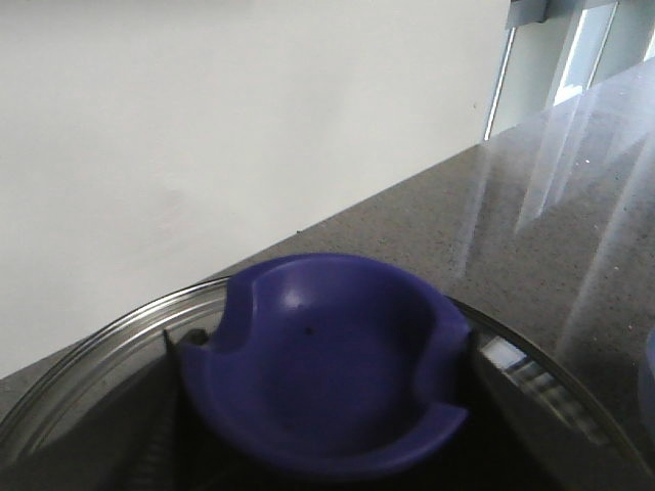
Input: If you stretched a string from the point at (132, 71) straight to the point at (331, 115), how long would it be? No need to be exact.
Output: Looks like 20 centimeters.
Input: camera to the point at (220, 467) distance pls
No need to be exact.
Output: Around 10 centimeters.
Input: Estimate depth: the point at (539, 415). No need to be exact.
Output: 8 centimeters.
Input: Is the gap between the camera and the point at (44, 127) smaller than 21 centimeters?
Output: No.
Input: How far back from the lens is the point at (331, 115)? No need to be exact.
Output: About 48 centimeters.
